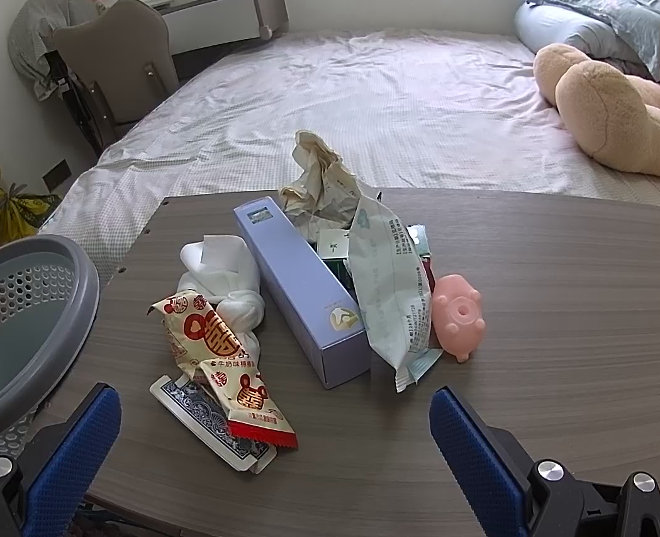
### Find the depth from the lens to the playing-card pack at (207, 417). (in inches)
7.8

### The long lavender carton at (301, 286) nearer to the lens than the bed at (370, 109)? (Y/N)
Y

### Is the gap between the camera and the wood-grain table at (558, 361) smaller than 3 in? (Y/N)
N

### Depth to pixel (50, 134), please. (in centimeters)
133.3

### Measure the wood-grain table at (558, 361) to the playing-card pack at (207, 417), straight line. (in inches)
8.7

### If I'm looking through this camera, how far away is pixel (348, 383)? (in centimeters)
22.6

